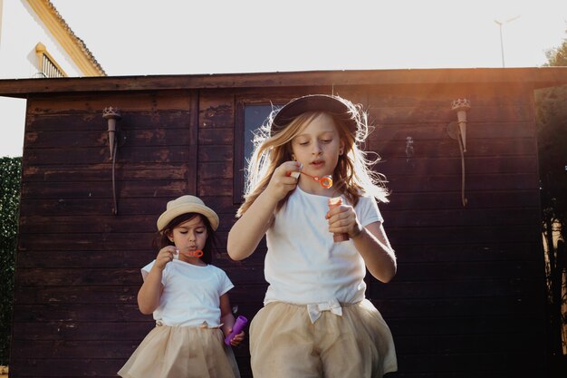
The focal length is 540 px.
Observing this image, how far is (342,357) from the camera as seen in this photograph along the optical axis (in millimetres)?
1902

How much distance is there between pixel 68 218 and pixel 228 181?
1.57 meters

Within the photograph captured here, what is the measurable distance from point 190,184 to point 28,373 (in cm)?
226

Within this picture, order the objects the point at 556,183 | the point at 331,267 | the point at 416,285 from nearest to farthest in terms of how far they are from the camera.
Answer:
the point at 331,267, the point at 416,285, the point at 556,183

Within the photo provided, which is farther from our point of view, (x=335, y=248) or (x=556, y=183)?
(x=556, y=183)

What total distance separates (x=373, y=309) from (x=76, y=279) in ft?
12.1

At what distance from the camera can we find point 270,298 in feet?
6.73

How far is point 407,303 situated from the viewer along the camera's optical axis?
16.0 ft

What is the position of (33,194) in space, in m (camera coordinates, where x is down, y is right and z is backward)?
(0.05, -2.39, -5.16)

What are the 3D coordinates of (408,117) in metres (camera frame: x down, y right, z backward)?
(-0.68, 1.17, -5.09)

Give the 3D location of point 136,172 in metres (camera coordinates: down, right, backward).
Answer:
(-0.15, -1.39, -5.11)

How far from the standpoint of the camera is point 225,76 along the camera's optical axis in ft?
16.2

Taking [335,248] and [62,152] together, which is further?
[62,152]

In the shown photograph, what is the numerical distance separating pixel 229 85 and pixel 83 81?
4.47 ft

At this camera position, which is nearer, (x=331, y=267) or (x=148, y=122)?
(x=331, y=267)

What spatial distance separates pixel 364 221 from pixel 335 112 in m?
0.45

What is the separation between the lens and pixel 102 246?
504cm

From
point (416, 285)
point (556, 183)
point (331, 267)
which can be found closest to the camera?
point (331, 267)

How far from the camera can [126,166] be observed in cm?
512

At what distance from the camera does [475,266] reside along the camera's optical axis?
4.92 m

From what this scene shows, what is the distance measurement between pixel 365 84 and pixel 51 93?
9.82ft

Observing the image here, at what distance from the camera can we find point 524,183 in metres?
5.01

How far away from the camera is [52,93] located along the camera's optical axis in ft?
17.0
